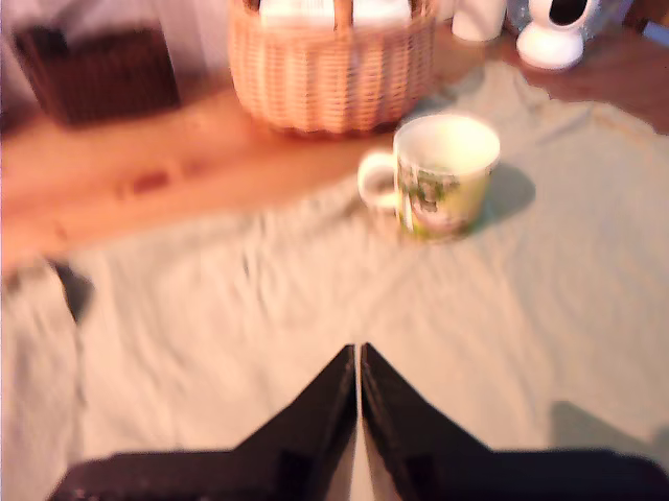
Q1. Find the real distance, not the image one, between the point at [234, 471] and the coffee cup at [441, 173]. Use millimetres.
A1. Estimated: 311 mm.

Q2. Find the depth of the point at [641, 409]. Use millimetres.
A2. The camera is 298 mm from the point at [641, 409].

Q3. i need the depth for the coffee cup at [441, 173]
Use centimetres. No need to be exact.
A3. 34 cm from the camera.

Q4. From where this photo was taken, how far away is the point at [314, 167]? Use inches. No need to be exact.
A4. The point at [314, 167] sits about 19 in away.

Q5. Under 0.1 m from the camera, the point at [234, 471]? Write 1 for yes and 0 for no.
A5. 1

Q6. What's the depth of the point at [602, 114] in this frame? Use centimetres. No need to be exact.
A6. Depth: 51 cm.

